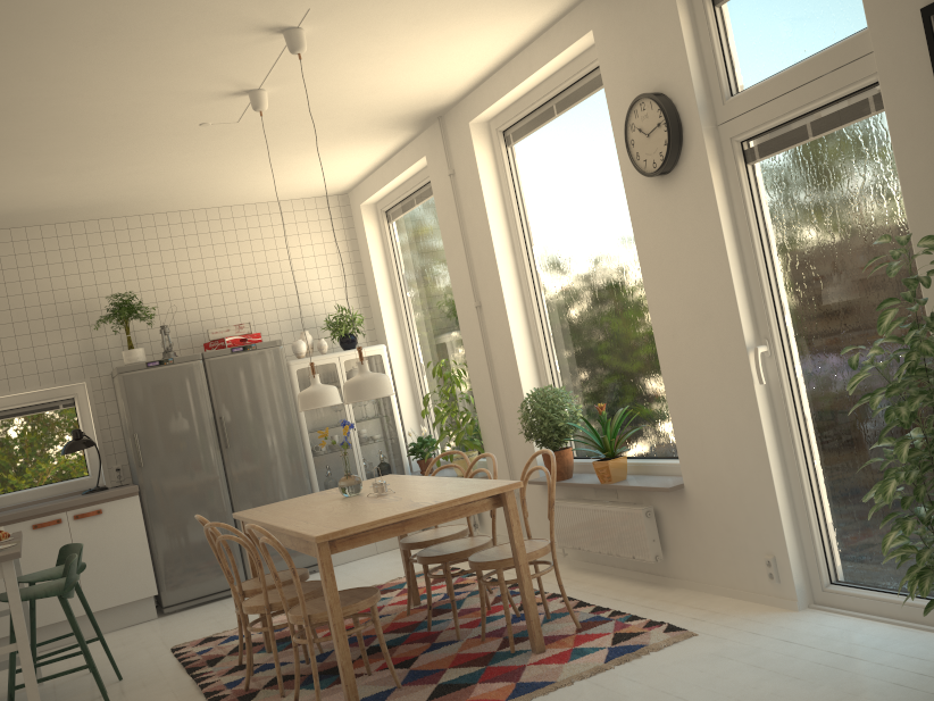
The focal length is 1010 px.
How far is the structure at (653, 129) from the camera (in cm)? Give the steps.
Opposite edges: (653, 92), (653, 176)
Real span ≈ 37.3 cm
Apparent span = 176 − 92 = 84 px
Depth = focal length × real span / apparent span = 1010 × 37.3 / 84 = 448.5 cm
